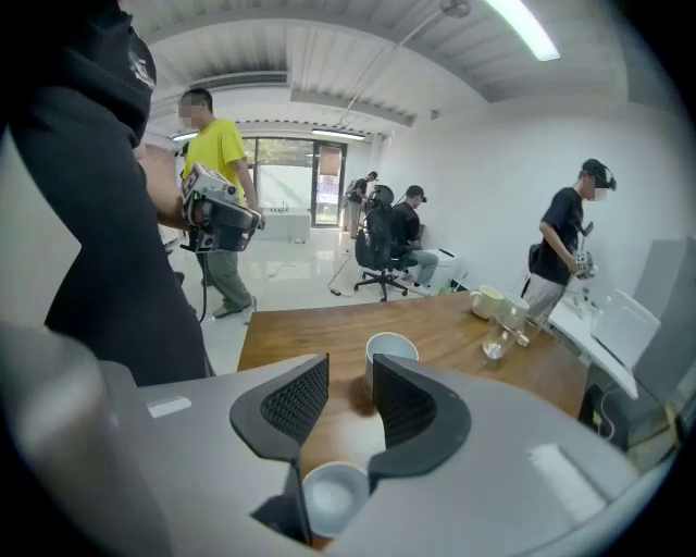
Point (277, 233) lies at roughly 318 cm from the camera.
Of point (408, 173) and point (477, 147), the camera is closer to point (477, 147).
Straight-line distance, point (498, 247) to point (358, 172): 409 cm.
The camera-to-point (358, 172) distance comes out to 432 cm.
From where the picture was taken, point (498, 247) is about 154 cm away.
